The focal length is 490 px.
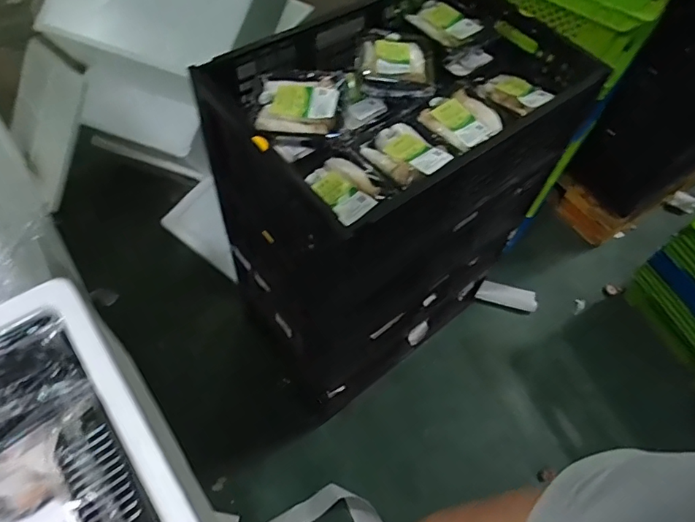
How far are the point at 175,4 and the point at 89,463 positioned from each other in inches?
48.91

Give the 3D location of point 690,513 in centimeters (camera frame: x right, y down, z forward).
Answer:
(12.6, 9.3, 17.8)

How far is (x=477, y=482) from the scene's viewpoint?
1200 millimetres

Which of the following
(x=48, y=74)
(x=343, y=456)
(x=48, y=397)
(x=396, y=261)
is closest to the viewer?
(x=48, y=397)

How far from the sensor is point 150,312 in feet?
4.572

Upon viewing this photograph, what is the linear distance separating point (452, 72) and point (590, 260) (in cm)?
95.8

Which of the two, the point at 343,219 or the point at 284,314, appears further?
the point at 284,314

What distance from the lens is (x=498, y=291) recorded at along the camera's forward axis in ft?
4.890

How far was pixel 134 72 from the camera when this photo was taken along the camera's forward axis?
1.344 meters

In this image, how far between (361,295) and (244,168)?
293 mm

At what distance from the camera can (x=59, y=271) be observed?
1.097m

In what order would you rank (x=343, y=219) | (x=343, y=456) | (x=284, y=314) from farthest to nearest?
1. (x=343, y=456)
2. (x=284, y=314)
3. (x=343, y=219)

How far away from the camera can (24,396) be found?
0.397 metres

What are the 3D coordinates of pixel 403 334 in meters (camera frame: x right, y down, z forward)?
(0.142, 0.188, 1.239)

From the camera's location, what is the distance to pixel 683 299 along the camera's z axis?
50.65 inches

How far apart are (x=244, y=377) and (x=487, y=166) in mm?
826

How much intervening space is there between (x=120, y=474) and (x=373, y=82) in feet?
2.256

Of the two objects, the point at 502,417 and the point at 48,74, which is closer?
the point at 502,417

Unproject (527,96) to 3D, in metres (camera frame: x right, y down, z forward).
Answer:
(0.325, -0.298, 0.877)

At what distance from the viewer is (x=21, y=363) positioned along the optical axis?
0.414m

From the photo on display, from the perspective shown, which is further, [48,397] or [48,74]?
[48,74]

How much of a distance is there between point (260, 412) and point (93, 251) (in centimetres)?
65.1

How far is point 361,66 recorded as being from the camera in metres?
0.816
